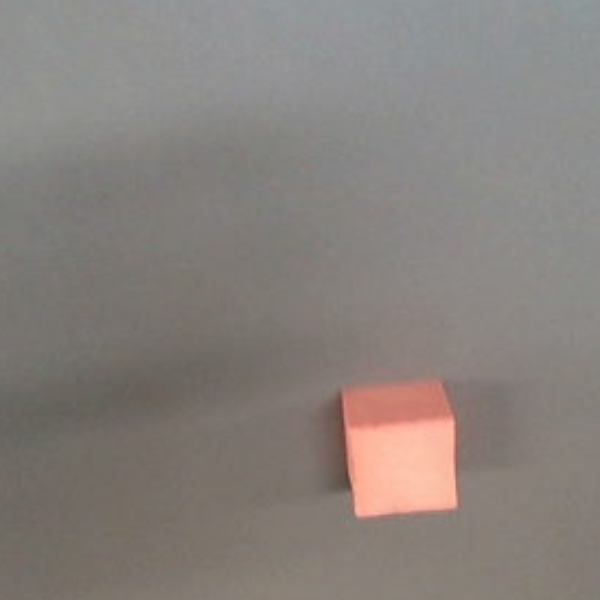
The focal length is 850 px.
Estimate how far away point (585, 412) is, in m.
0.551
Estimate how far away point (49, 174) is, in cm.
48.0
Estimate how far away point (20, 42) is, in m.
0.449
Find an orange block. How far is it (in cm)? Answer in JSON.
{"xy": [395, 447], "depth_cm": 49.3}
